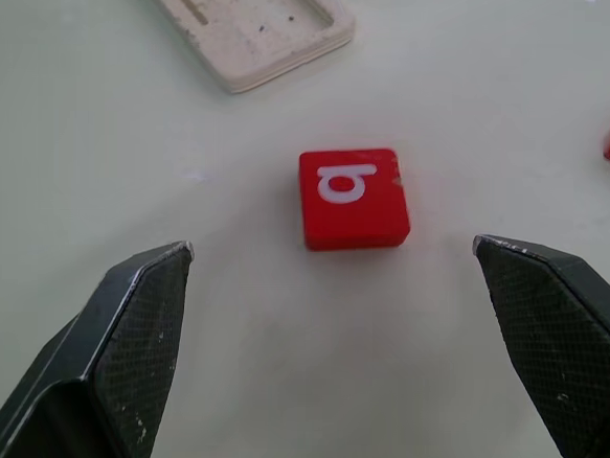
What's the depth of point column 220, row 306 in this frame? Roughly is fine.
approximately 11 centimetres
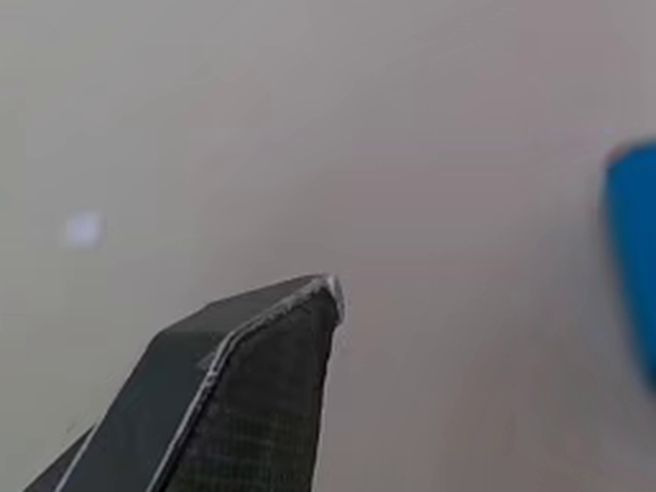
What's the depth of point column 266, row 472 in this frame? Roughly is fine.
approximately 8 centimetres
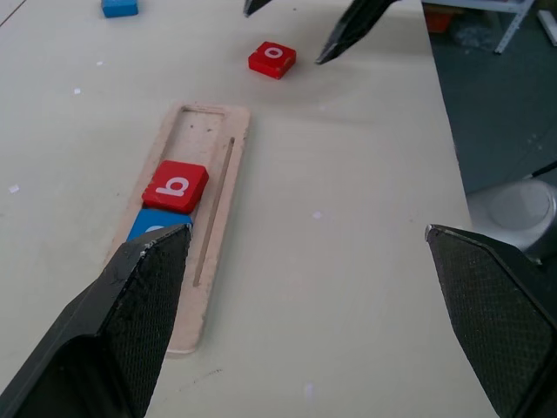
What's the depth of point column 434, row 216 in this frame? Roughly is fine.
approximately 21 centimetres
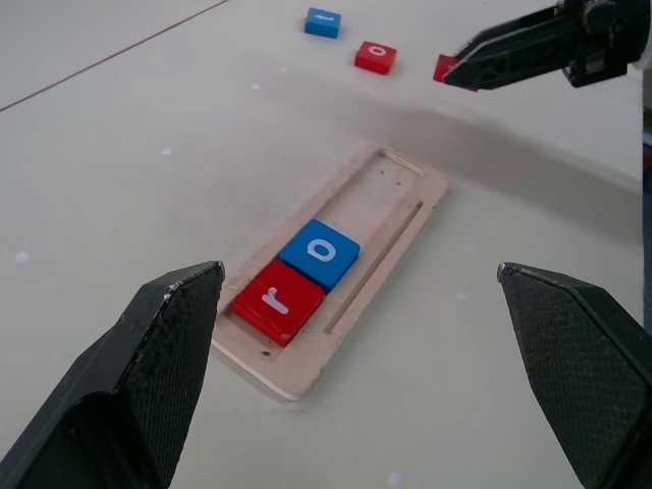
What's the depth of point column 469, row 414 in this frame? Roughly is fine.
approximately 17 centimetres
